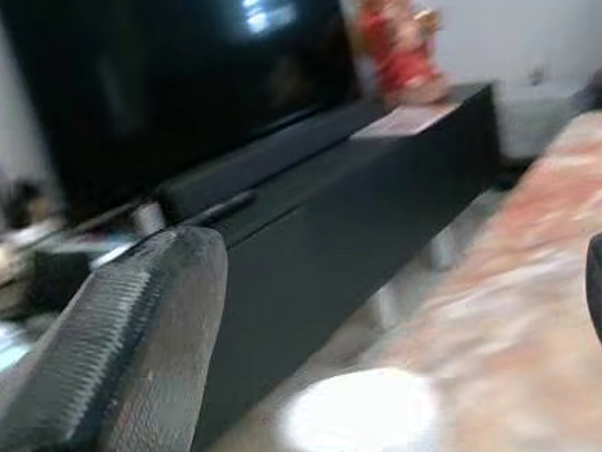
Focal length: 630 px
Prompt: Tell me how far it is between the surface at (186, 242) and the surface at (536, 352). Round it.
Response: about 13 inches

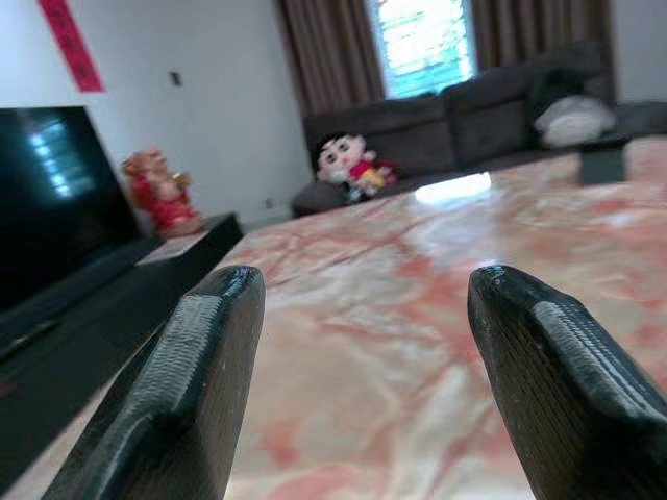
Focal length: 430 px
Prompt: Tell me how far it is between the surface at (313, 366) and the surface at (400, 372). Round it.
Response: about 4 inches

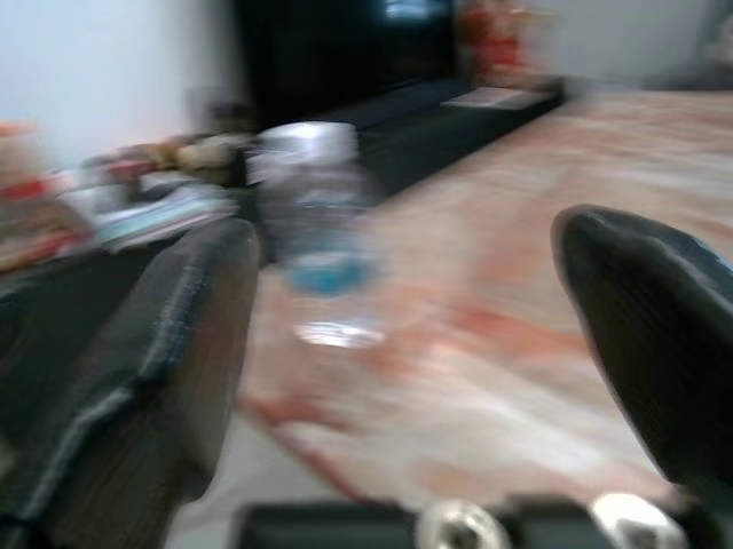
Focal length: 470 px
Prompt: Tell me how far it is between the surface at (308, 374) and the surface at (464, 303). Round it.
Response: about 5 inches

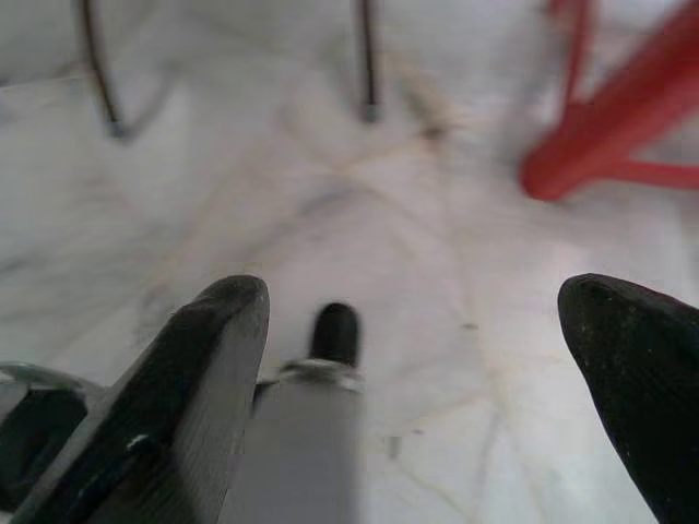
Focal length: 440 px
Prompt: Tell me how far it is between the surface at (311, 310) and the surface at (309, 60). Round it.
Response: about 17 inches

